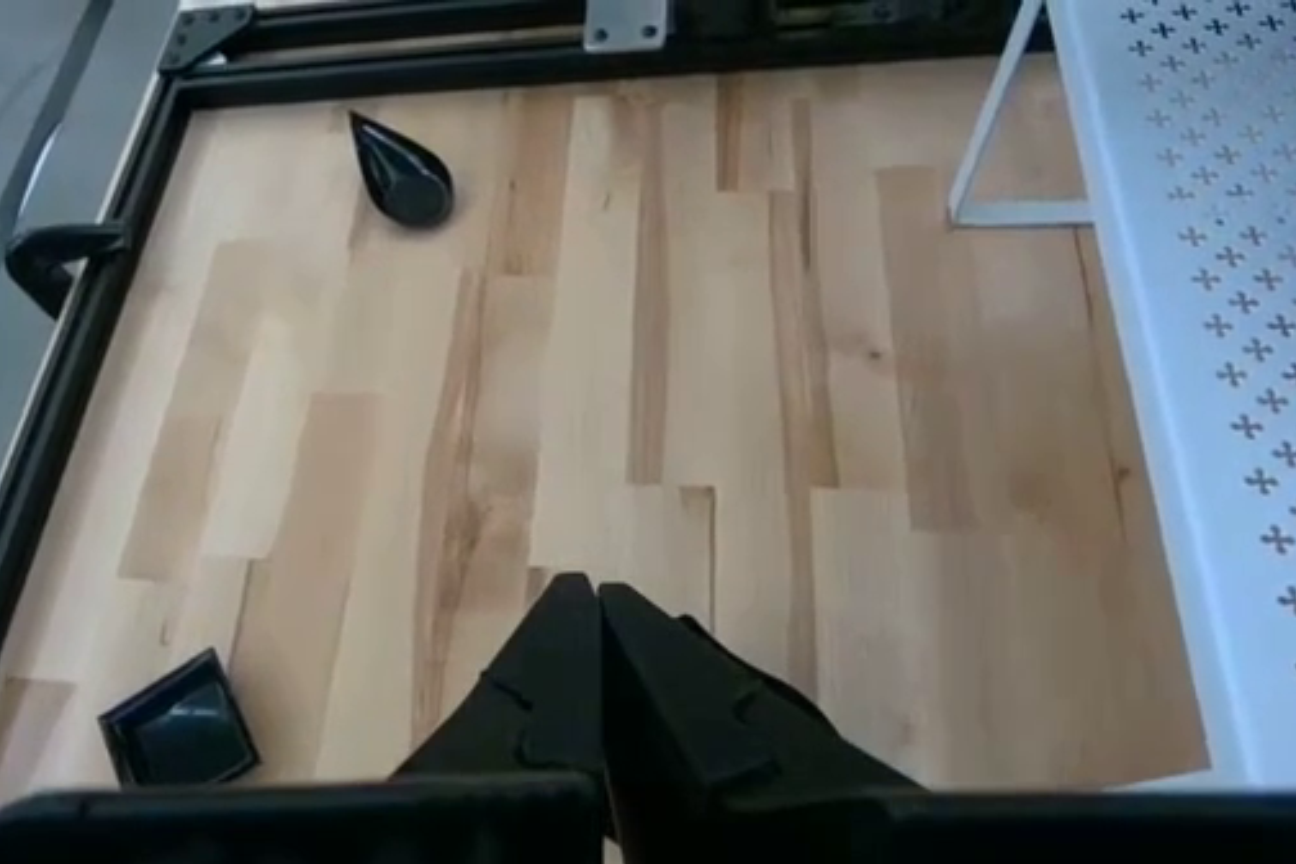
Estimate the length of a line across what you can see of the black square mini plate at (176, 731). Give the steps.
True span ~ 6.1 cm
Edges: (110, 758), (237, 707)
Span in pixels = sqrt((237 - 110)**2 + (758 - 707)**2) = 137 px
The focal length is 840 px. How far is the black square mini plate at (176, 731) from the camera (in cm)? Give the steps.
Distance from the camera = focal length * true span / span in pixels = 840 * 6.1 / 137 = 37.4 cm
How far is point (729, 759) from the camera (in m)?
0.062
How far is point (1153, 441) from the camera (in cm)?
22.9
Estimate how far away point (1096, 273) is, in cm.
41.8
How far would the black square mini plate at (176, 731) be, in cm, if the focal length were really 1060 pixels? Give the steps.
Distance from the camera = focal length * true span / span in pixels = 1060 * 6.1 / 137 = 47.2 cm
